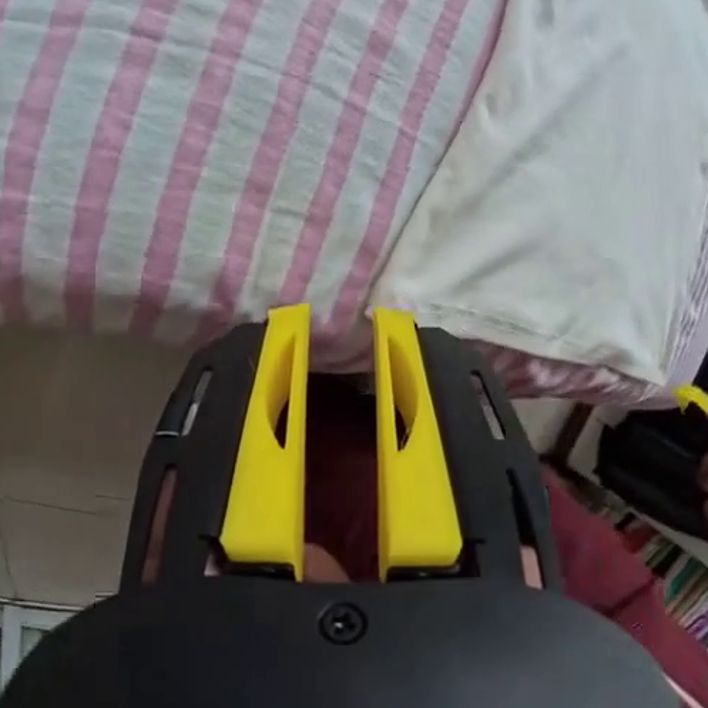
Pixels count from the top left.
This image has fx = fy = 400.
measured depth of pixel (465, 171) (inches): 9
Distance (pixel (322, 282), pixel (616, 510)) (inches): 89
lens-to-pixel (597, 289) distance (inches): 14
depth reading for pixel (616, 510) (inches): 70
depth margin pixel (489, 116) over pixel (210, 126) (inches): 2
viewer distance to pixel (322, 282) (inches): 9
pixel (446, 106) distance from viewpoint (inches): 9
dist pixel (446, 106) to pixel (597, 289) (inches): 10
